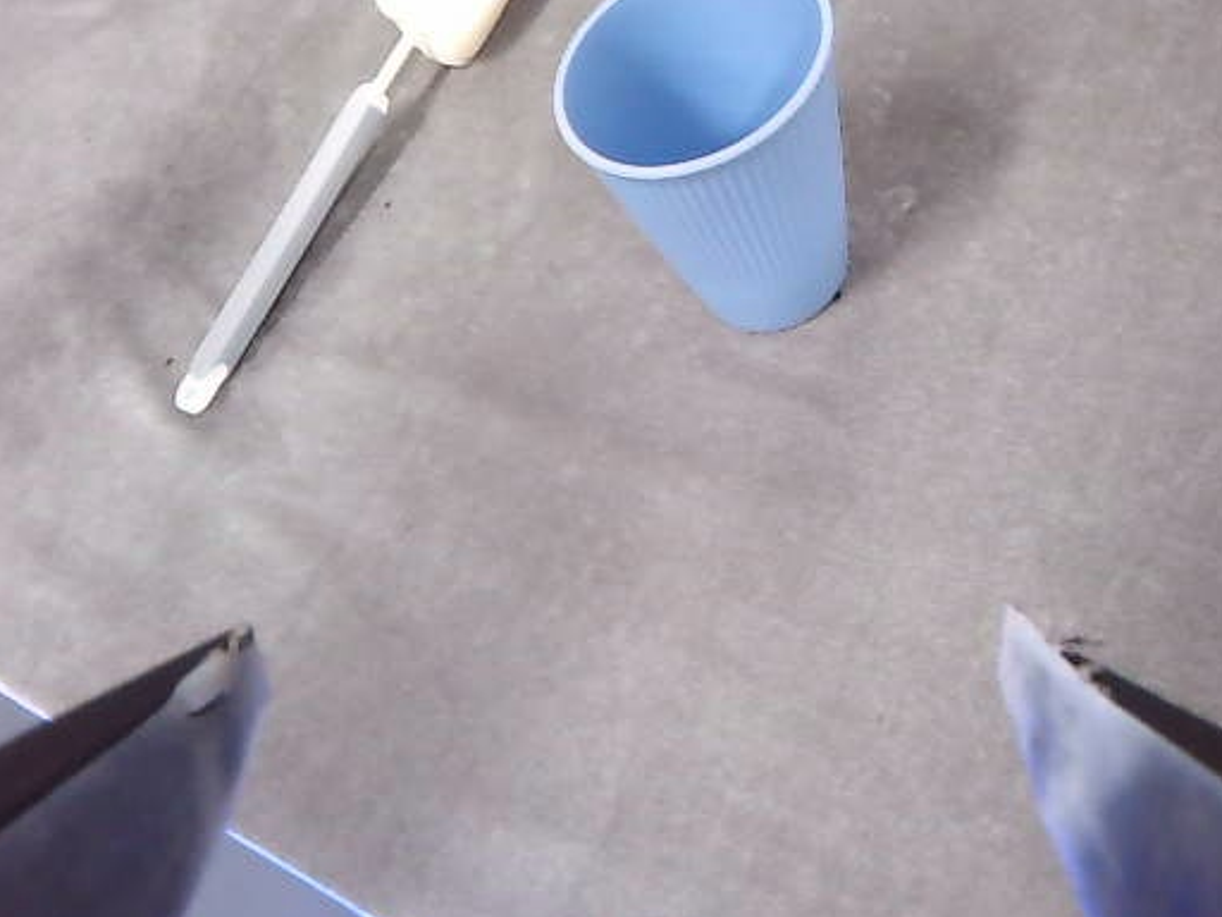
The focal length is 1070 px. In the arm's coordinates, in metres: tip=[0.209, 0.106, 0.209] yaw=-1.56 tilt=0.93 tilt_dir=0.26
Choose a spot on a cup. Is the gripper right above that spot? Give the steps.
Cup: at (698, 87)
Spot straight below the gripper: (856, 887)
Error right in the image ≈ -0.022 m
Error up in the image ≈ 0.242 m
Image right, in the arm's axes = (cos(yaw), sin(yaw)) = (cos(-1.56), sin(-1.56)) = (0.011, -1.000)
Image up, in the arm's axes = (-sin(yaw), cos(yaw)) = (1.000, 0.011)
Move = error right × image right + error up × image up = -0.022 × (0.011, -1.000) + 0.242 × (1.000, 0.011) = (0.242, 0.025) m
Target = tip + move = (0.209, 0.106) + (0.242, 0.025) = (0.451, 0.131) m
Distance to move = √(0.242² + 0.025²) = 0.243 m
Lined up (within 0.02 m)? 0.243 ≥ 0.02, so no
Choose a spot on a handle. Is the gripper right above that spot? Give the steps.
Handle: at (352, 134)
Spot straight below the gripper: (856, 887)
Error right in the image ≈ -0.198 m
Error up in the image ≈ 0.322 m
Image right, in the arm's axes = (cos(yaw), sin(yaw)) = (cos(-1.56), sin(-1.56)) = (0.011, -1.000)
Image up, in the arm's axes = (-sin(yaw), cos(yaw)) = (1.000, 0.011)
Move = error right × image right + error up × image up = -0.198 × (0.011, -1.000) + 0.322 × (1.000, 0.011) = (0.320, 0.202) m
Target = tip + move = (0.209, 0.106) + (0.320, 0.202) = (0.529, 0.308) m
Distance to move = √(0.320² + 0.202²) = 0.378 m
Lined up (within 0.02 m)? 0.378 ≥ 0.02, so no
